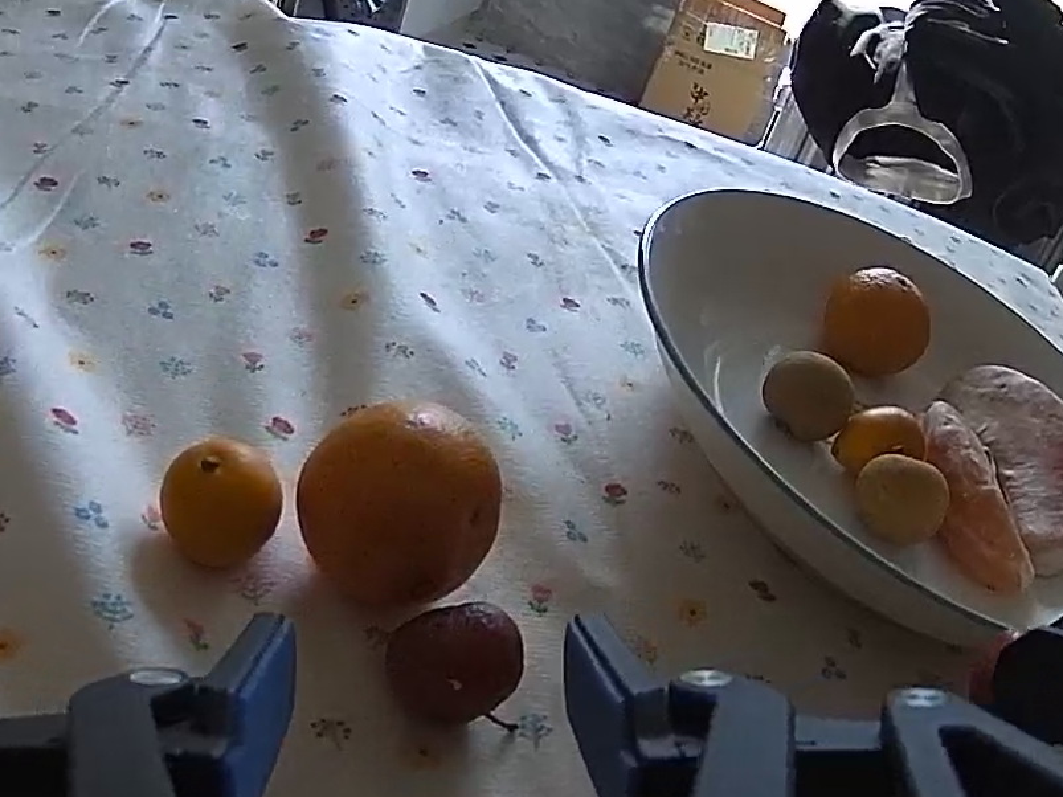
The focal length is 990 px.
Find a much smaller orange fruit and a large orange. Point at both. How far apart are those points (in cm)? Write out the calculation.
Much smaller orange fruit: pixel (220, 501), depth ≈ 19.1 cm
Large orange: pixel (404, 489), depth ≈ 18.6 cm
Gap across the image ≈ 3.7 cm
Depth gap = 19.1 - 18.6 = 0.5 cm
Distance = √(gap across the image² + depth gap²) = √(3.7² + 0.5²) = 3.7 cm
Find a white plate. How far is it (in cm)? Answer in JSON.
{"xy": [735, 268], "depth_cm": 32.0}
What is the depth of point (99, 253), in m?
0.27
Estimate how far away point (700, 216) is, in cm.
31.1
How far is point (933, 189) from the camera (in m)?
1.08
